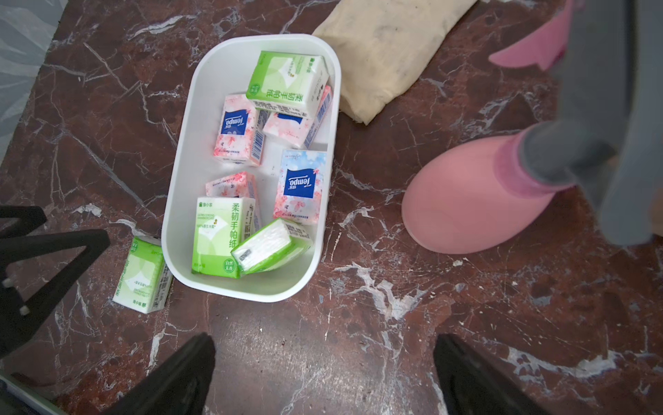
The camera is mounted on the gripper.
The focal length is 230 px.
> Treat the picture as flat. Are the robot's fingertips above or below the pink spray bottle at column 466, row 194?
below
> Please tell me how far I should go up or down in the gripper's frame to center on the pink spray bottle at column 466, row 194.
up by 3.3 cm
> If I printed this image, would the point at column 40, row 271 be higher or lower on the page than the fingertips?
higher
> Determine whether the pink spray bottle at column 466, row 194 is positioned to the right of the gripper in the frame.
yes
